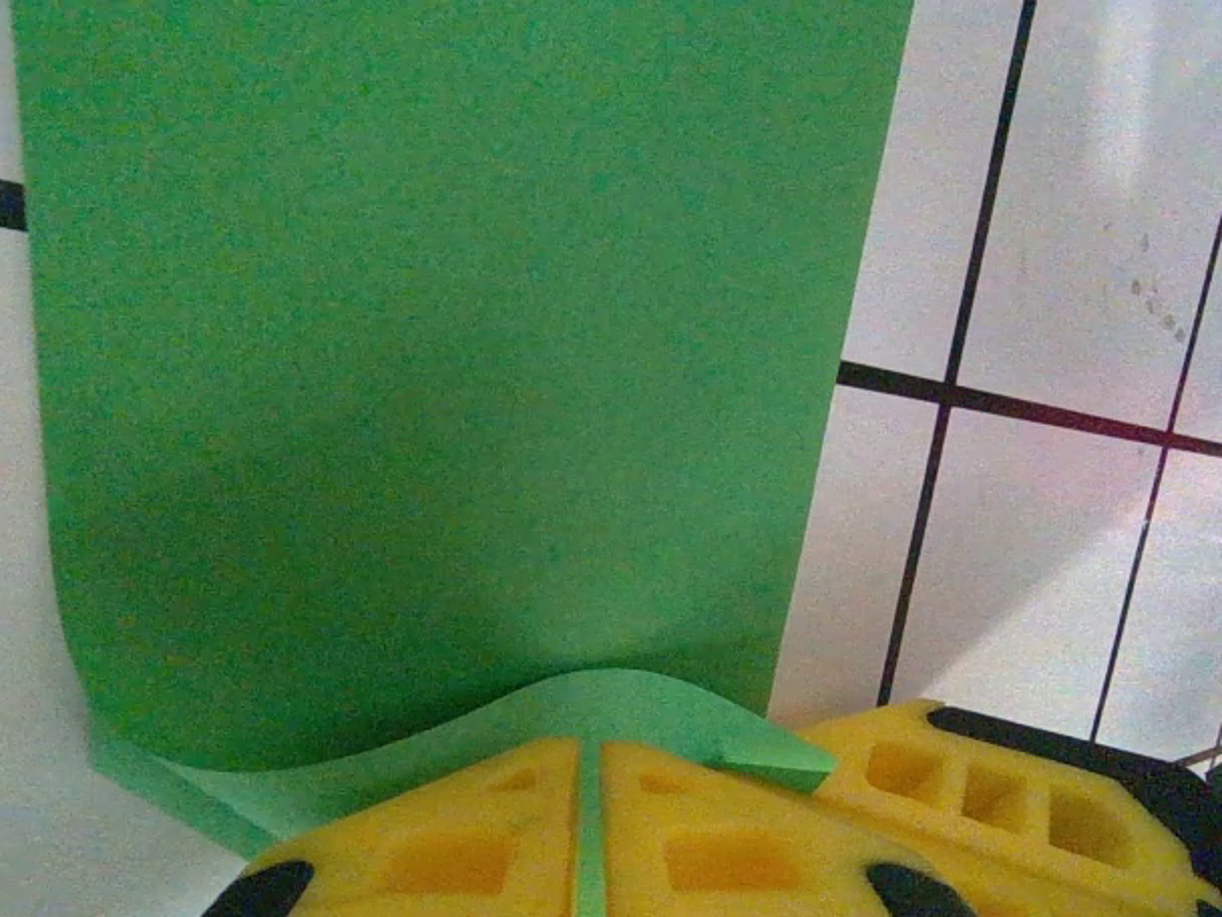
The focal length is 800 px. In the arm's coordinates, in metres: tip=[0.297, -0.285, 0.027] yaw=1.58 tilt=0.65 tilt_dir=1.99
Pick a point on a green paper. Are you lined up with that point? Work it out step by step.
Green paper: at (443, 310)
Going straight down, the gripper lands at: (538, 737)
Error right in the picture ≈ -0.009 m
Error up in the picture ≈ 0.054 m
Picture right, in the arm's axes = (cos(yaw), sin(yaw)) = (cos(1.58), sin(1.58)) = (-0.009, 1.000)
Picture up, in the arm's axes = (-sin(yaw), cos(yaw)) = (-1.000, -0.009)
Move = error right × picture right + error up × picture up = -0.009 × (-0.009, 1.000) + 0.054 × (-1.000, -0.009) = (-0.054, -0.009) m
New position = tip + move = (0.297, -0.285) + (-0.054, -0.009) = (0.243, -0.294) m
Length of the move = √((-0.054)² + (-0.009)²) = 0.055 m
Lined up (within 0.02 m)? 0.055 ≥ 0.02, so no
